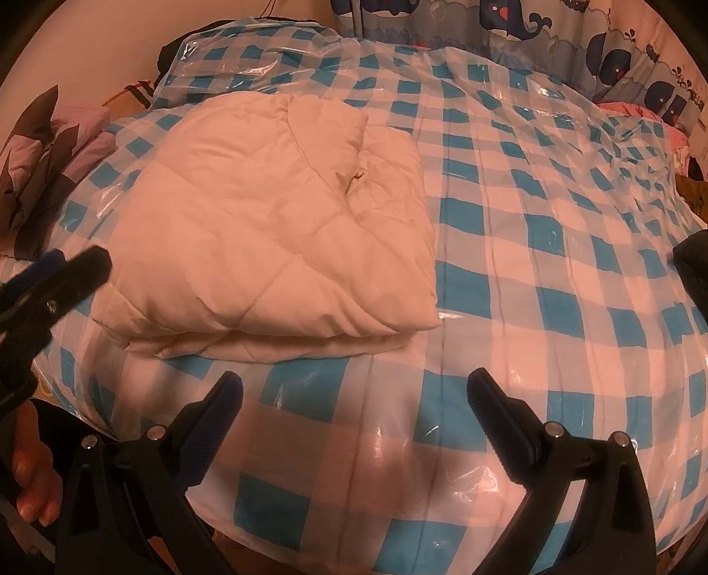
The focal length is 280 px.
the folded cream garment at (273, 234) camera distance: 15.9 cm.
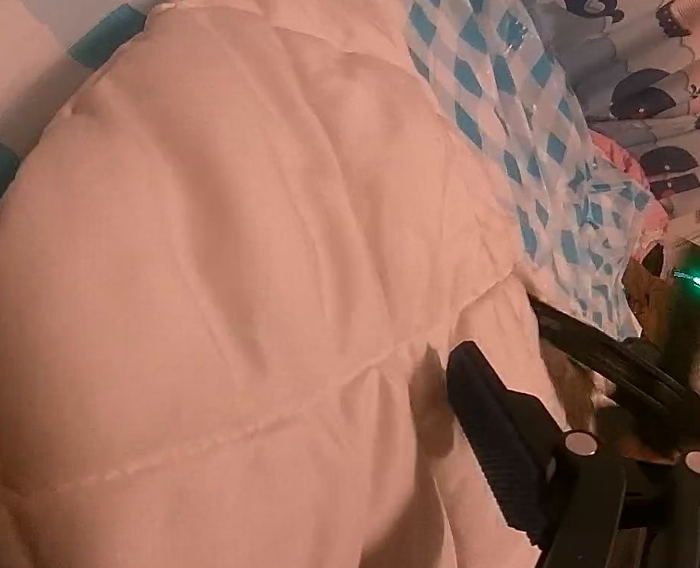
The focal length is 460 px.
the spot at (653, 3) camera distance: 83.1 cm.
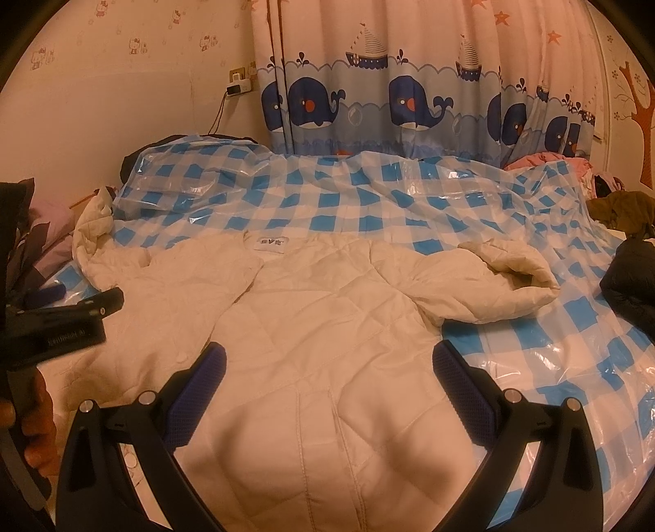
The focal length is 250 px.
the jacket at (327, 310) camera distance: 29.5 cm.
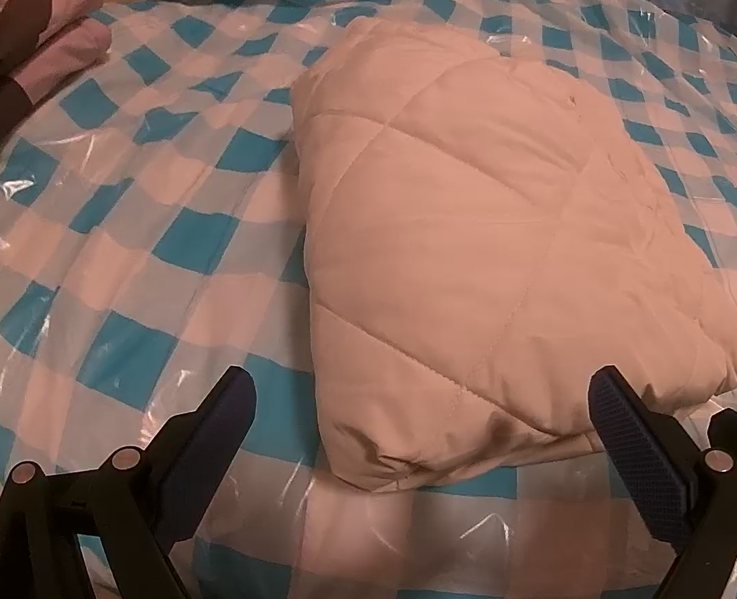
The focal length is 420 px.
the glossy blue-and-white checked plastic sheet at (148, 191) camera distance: 31.6 cm.
